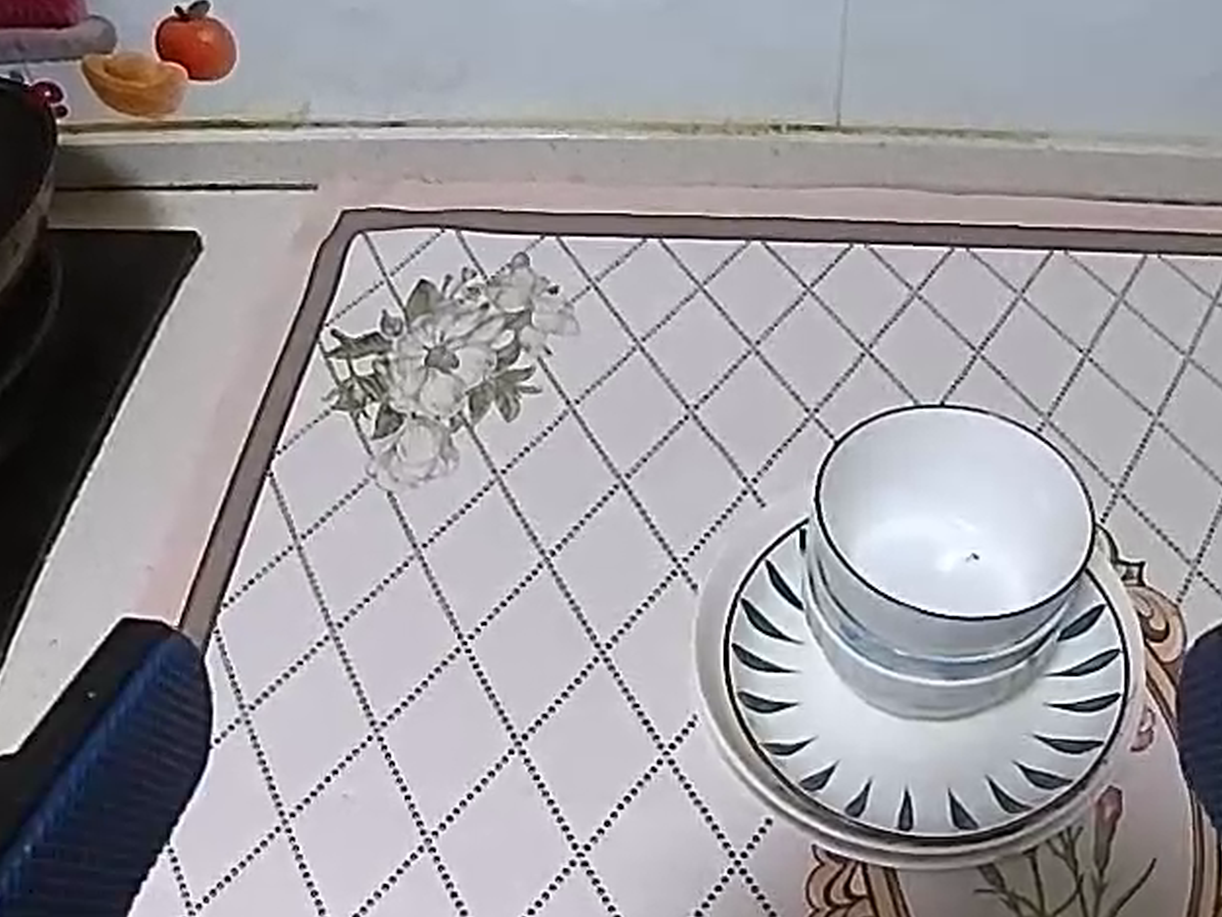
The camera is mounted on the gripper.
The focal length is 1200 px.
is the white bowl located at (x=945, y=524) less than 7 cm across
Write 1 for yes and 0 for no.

0

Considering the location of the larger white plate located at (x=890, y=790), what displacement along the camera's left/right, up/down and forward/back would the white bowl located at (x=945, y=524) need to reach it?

Left by 2.7 cm, down by 10.8 cm, back by 4.0 cm.

